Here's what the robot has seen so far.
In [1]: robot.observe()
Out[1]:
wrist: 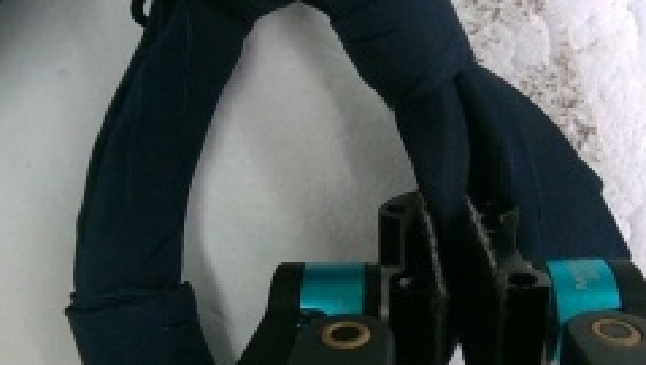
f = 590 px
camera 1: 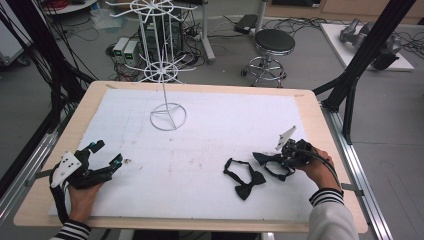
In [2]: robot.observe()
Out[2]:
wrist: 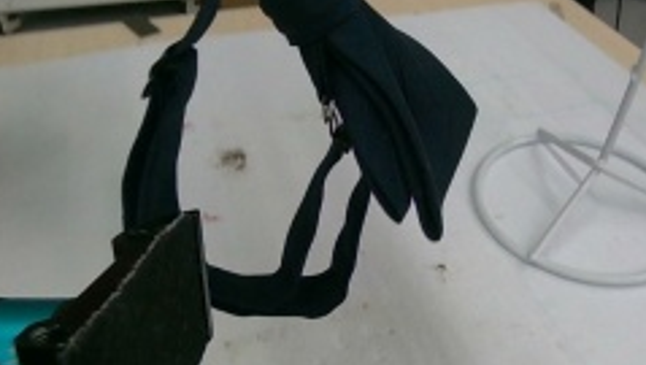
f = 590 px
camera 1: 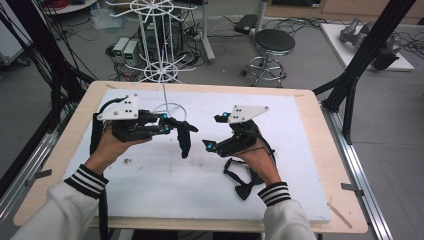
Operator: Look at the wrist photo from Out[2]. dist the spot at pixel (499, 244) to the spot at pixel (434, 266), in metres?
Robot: The segment joining the spot at pixel (499, 244) and the spot at pixel (434, 266) has a length of 0.043m.
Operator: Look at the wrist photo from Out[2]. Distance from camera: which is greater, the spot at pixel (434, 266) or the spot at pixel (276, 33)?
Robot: Of the two, the spot at pixel (434, 266) and the spot at pixel (276, 33), the farther is the spot at pixel (276, 33).
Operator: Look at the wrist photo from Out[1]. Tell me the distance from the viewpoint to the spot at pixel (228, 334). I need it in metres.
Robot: The camera is separated from the spot at pixel (228, 334) by 0.115m.
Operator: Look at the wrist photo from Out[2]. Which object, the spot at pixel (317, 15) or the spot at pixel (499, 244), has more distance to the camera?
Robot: Checking the spot at pixel (317, 15) against the spot at pixel (499, 244), the farther from the camera turns out to be the spot at pixel (499, 244).
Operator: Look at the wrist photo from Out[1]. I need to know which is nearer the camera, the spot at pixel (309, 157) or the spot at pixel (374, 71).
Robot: Of the spot at pixel (374, 71) and the spot at pixel (309, 157), the one nearer the lens is the spot at pixel (374, 71).
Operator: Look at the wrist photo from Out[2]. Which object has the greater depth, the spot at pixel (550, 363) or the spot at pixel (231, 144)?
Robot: For the spot at pixel (550, 363) versus the spot at pixel (231, 144), the deeper object is the spot at pixel (231, 144).
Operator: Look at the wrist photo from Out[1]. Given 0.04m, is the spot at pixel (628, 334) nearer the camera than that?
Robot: no
